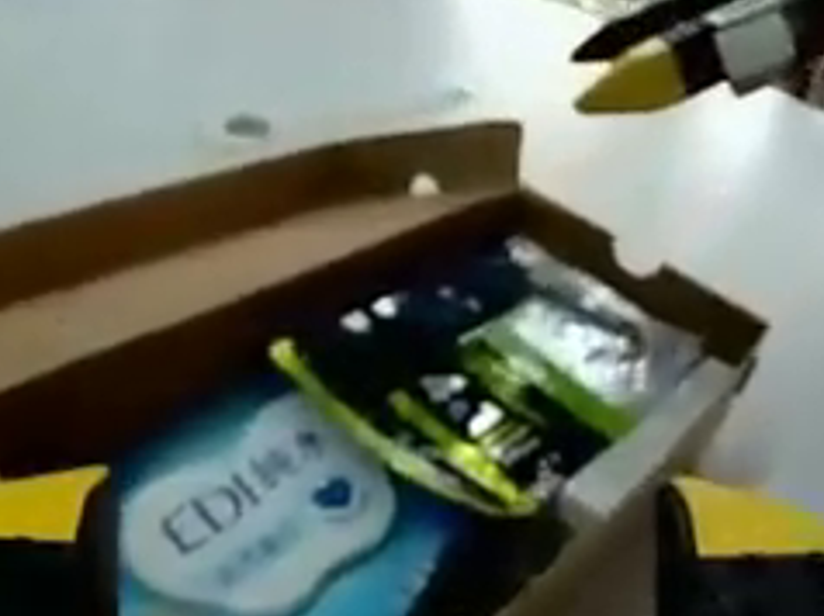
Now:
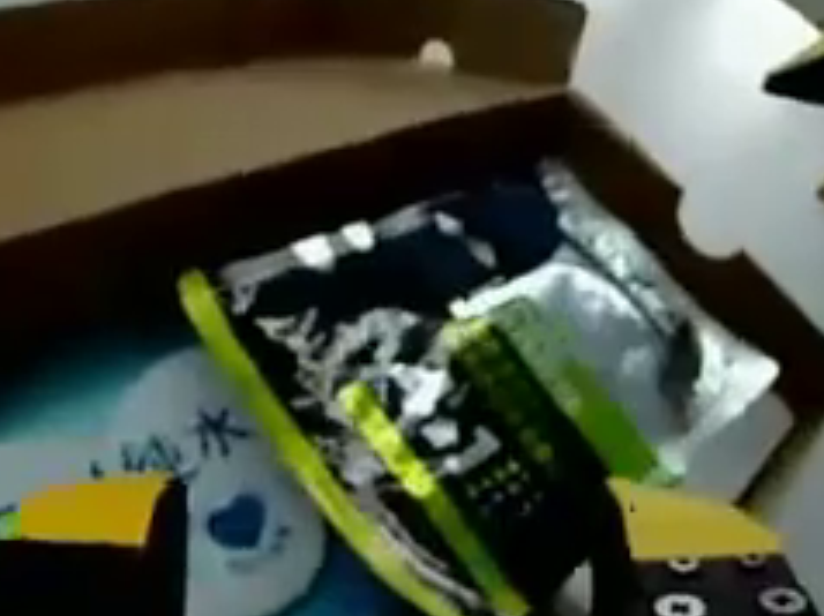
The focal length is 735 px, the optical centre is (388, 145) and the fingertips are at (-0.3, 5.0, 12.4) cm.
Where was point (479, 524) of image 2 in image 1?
[494, 460]
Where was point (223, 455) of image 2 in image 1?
[317, 453]
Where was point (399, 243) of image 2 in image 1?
[413, 308]
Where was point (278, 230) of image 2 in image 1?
[330, 311]
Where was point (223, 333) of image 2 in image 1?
[305, 374]
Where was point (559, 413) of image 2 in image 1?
[539, 390]
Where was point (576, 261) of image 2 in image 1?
[542, 298]
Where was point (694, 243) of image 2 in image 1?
[628, 269]
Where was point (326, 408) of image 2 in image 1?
[380, 409]
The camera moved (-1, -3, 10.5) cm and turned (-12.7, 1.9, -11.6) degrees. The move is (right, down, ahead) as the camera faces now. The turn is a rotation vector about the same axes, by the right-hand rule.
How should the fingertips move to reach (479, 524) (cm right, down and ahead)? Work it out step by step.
In image 1: (494, 460)
Lens distortion: significant, but it mostly cancels in the depth
Without the rotation = (494, 460) rotated by (12.7, -1.9, 11.6) degrees = (418, 293)
Shift in y = 293 - 524 = -231 px
Pixels from centre = 293 - 145 = 148 px
Depth = (focal length × move down - pixels from centre × move ahead) / shift = (735 × (-3) - 148 × 10.5) / (-231) = (-2205 - 1554) / (-231) = -3759 / (-231) = 16.3 cm
Right of the camera ≈ 2.2 cm
Down from the camera ≈ 9.4 cm
From the fingertips = (right, down, depth) - fingertips = (2.2, 9.4, 16.3) - (-0.3, 5.0, 12.4) = (2.5, 4.4, 3.9) cm
If I closed now, would that point be between the fingertips? no
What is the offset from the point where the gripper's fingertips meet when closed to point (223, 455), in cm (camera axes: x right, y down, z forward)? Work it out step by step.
In image 1: (317, 453)
Lens distortion: significant, but it mostly cancels in the depth
Without the rotation = (317, 453) rotated by (12.7, -1.9, 11.6) degrees = (256, 256)
Shift in y = 256 - 455 = -199 px
Pixels from centre = 256 - 145 = 111 px
Depth = (focal length × move down - pixels from centre × move ahead) / shift = (735 × (-3) - 111 × 10.5) / (-199) = (-2205 - 1165.5) / (-199) = -3370.5 / (-199) = 16.9 cm
Right of the camera ≈ -4.1 cm
Down from the camera ≈ 7.7 cm
From the fingertips = (right, down, depth) - fingertips = (-4.1, 7.7, 16.9) - (-0.3, 5.0, 12.4) = (-3.8, 2.7, 4.5) cm
If I closed now, would that point be between the fingertips? no
